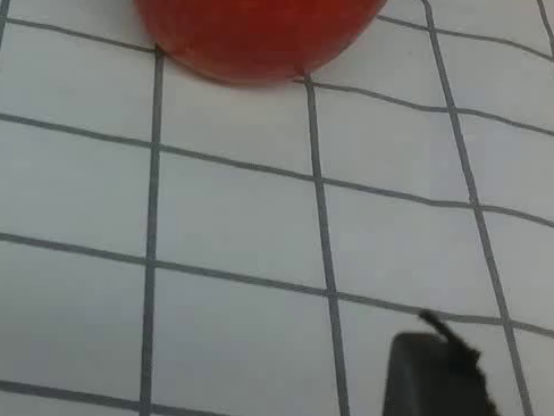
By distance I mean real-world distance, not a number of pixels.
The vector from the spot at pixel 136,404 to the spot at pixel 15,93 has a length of 3.7 inches.
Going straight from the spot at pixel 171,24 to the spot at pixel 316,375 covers 3.9 inches.
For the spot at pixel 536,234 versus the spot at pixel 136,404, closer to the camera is the spot at pixel 136,404.
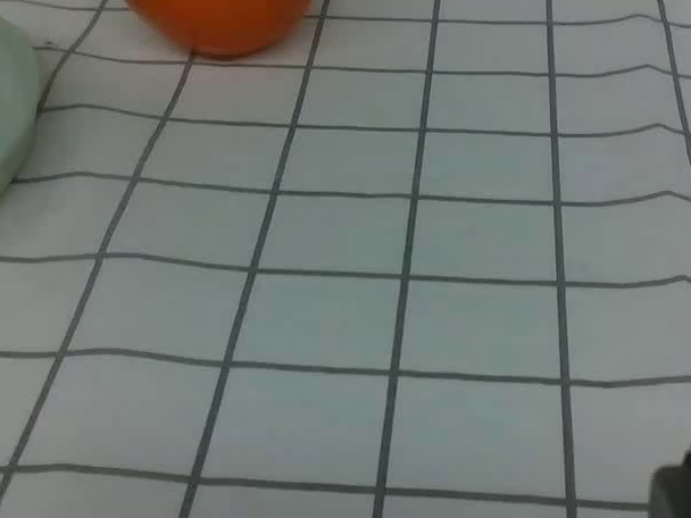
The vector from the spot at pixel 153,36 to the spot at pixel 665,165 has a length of 8.6 inches.
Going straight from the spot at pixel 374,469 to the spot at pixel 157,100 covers 7.7 inches.
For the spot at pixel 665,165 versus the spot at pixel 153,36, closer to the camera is the spot at pixel 665,165.
